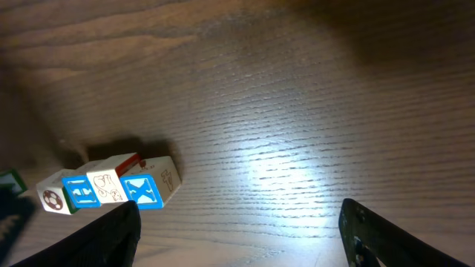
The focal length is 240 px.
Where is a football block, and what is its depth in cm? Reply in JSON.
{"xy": [151, 182], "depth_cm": 17.3}
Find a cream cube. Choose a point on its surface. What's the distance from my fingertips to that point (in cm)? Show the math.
Where the fingertips would meet: at (234, 221), depth: about 9.5 cm
Cream cube: at (55, 199), depth: about 20.7 cm
Forward = object depth - fingertip depth = 20.7 - 9.5 = 11.2 cm
Right of the fingertips: about -15.6 cm
Down from the fingertips: about 2.3 cm
Straight-line distance = sqrt(forward^2 + right^2 + down^2) = sqrt(11.2^2 + (-15.6)^2 + 2.3^2) = 19.3 cm
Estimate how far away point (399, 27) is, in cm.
12.9
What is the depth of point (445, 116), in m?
0.14
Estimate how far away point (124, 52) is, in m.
0.18
